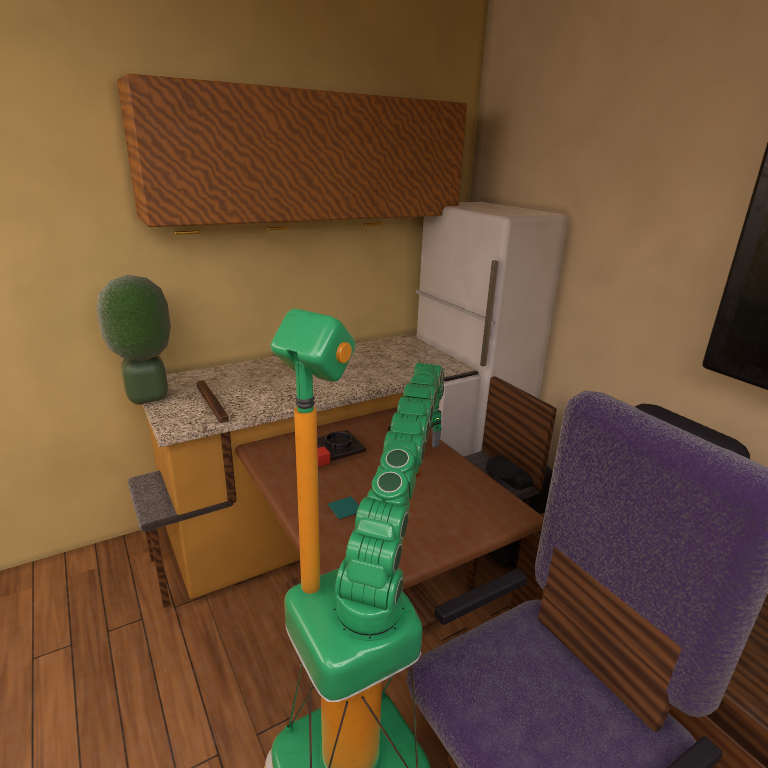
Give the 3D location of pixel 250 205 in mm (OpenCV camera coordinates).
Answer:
(-589, -788, 2356)

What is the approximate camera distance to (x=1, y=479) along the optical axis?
250.0 cm

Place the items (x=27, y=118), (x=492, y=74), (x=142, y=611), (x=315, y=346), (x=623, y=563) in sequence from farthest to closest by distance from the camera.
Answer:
(x=492, y=74) → (x=142, y=611) → (x=27, y=118) → (x=623, y=563) → (x=315, y=346)

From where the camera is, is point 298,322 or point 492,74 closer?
point 298,322

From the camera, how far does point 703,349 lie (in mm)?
2221

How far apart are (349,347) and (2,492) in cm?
225.7

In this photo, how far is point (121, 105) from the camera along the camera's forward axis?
2.188 metres

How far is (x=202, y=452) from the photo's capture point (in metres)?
2.262

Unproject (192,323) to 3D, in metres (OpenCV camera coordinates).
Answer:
(-0.965, -0.305, 2.690)

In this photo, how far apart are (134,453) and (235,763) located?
154.3 cm

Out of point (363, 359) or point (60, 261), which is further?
point (363, 359)

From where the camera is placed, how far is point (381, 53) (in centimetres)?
267.9

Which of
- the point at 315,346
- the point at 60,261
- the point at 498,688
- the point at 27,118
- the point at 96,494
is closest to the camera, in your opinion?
the point at 315,346

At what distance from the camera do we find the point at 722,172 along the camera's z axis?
2036mm

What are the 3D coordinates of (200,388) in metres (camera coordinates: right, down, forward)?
(-0.857, 0.021, 2.492)

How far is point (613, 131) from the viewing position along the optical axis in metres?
2.388

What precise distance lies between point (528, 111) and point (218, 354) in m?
2.057

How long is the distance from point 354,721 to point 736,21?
2.614 m

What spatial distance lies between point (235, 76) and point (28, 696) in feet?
8.848

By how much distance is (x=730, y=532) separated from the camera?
1.116 metres

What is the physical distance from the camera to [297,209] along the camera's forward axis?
8.106 ft

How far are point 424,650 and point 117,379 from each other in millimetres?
1908
